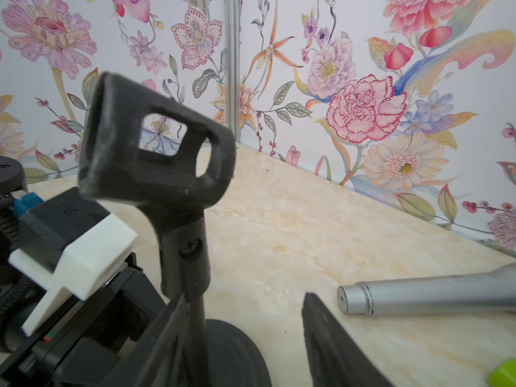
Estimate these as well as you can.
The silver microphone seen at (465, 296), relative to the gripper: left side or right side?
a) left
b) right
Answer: b) right
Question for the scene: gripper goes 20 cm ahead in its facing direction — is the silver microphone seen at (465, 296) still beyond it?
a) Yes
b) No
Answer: b) No
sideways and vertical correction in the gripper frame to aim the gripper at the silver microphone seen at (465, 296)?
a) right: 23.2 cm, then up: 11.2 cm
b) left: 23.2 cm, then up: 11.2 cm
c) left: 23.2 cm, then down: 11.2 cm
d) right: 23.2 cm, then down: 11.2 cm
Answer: d) right: 23.2 cm, then down: 11.2 cm
